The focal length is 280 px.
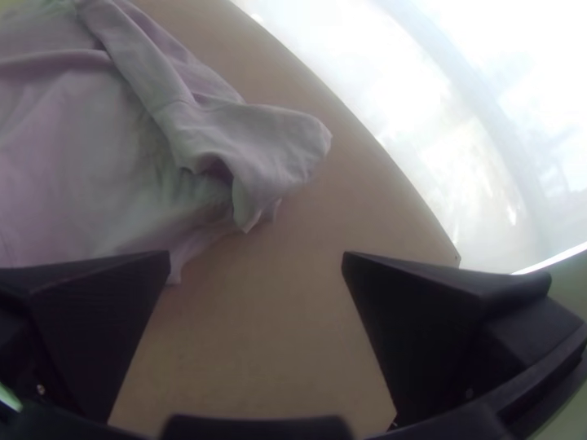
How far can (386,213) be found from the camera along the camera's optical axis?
1.420ft

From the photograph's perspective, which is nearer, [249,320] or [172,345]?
[172,345]

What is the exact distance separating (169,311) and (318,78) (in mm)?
446

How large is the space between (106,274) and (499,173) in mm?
744

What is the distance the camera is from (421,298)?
0.216 ft

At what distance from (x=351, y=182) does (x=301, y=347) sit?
0.805 ft

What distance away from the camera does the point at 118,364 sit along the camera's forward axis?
6.5 centimetres

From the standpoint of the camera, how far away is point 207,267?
0.894 feet

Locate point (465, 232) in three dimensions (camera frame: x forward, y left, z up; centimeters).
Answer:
(69.1, -49.4, -5.0)

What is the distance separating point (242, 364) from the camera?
25.8 centimetres

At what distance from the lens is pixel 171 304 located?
24.3cm

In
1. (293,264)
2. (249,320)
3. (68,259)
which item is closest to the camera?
(68,259)

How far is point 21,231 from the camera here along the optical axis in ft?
0.584

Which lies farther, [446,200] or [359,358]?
[446,200]

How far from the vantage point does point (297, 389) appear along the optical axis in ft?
0.909

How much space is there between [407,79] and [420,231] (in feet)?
1.175

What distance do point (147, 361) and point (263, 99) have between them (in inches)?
14.50

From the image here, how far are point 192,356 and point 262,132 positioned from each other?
0.237m

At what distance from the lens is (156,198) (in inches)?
10.43

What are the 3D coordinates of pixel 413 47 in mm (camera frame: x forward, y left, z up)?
(500, -285, 371)

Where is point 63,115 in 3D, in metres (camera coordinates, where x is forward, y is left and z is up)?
(0.227, 0.267, 0.116)

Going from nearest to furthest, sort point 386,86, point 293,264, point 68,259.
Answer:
1. point 68,259
2. point 293,264
3. point 386,86
